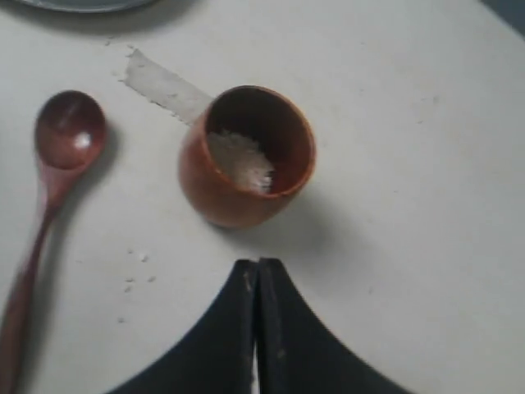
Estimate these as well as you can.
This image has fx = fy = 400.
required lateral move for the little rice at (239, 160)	Left.
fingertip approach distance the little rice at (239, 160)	15.4 centimeters.
